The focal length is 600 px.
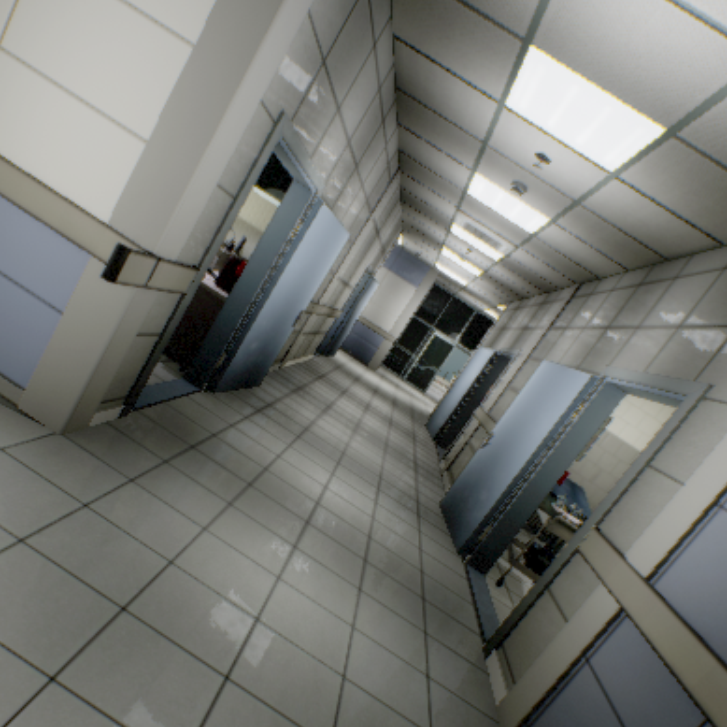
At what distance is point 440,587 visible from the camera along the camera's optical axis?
15.0 ft

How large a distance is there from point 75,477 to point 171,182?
158 cm

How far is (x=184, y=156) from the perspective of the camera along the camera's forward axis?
10.2ft

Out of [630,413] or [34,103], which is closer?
[34,103]

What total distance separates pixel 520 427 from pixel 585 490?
11.2 ft

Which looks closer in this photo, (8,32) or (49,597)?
(49,597)

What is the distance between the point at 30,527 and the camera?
2.35 metres

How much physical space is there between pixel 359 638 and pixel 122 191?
2.69m

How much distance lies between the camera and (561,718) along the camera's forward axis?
2786mm

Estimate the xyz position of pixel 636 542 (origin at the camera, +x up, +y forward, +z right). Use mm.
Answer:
(-971, 3196, 1433)

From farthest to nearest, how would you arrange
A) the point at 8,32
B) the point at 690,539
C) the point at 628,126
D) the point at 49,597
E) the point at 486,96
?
the point at 486,96 > the point at 628,126 > the point at 8,32 > the point at 690,539 > the point at 49,597

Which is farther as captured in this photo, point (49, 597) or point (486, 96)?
point (486, 96)

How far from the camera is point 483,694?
3.37 metres

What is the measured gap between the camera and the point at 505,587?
18.5ft

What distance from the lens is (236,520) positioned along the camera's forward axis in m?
3.55

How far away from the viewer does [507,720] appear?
311 centimetres

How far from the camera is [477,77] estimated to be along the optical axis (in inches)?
188

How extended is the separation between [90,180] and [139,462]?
1582 millimetres

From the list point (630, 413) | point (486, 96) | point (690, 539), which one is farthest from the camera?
point (630, 413)

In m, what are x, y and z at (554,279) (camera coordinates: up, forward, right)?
(1.17, 9.48, 2.79)

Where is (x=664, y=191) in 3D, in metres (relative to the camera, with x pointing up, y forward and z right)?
(1.17, 4.68, 2.11)

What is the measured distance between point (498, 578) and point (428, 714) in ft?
10.2

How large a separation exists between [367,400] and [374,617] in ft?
26.7
